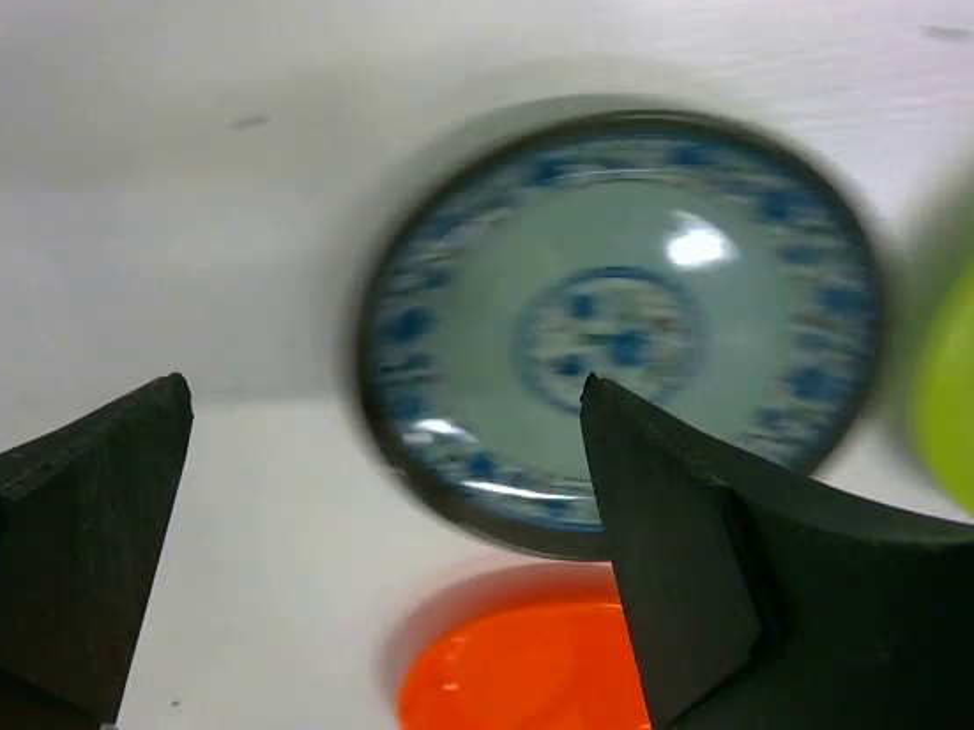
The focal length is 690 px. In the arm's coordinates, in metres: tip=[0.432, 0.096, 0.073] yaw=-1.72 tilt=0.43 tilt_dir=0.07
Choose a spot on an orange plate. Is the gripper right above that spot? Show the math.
Orange plate: at (547, 663)
Going straight down, the gripper lands at: (407, 293)
Gap right in the image ~ 0.054 m
Gap up in the image ~ -0.172 m
Image right, in the arm's axes = (cos(yaw), sin(yaw)) = (cos(-1.72), sin(-1.72)) = (-0.149, -0.989)
Image up, in the arm's axes = (-sin(yaw), cos(yaw)) = (0.989, -0.149)
Move = gap right * image right + gap up * image up = 0.054 * (-0.149, -0.989) + (-0.172) * (0.989, -0.149) = (-0.178, -0.028) m
Goal = tip + move = (0.432, 0.096) + (-0.178, -0.028) = (0.254, 0.068) m
Length of the move = sqrt((-0.178)**2 + (-0.028)**2) = 0.180 m
Lined up (within 0.02 m)? 0.180 >= 0.02, so no
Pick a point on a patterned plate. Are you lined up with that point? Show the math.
Patterned plate: at (665, 253)
Going straight down, the gripper lands at: (407, 293)
Gap right in the image ~ 0.071 m
Gap up in the image ~ 0.012 m
Image right, in the arm's axes = (cos(yaw), sin(yaw)) = (cos(-1.72), sin(-1.72)) = (-0.149, -0.989)
Image up, in the arm's axes = (-sin(yaw), cos(yaw)) = (0.989, -0.149)
Move = gap right * image right + gap up * image up = 0.071 * (-0.149, -0.989) + 0.012 * (0.989, -0.149) = (0.001, -0.072) m
Goal = tip + move = (0.432, 0.096) + (0.001, -0.072) = (0.433, 0.024) m
Length of the move = sqrt(0.001**2 + (-0.072)**2) = 0.072 m
Lined up (within 0.02 m)? 0.072 >= 0.02, so no
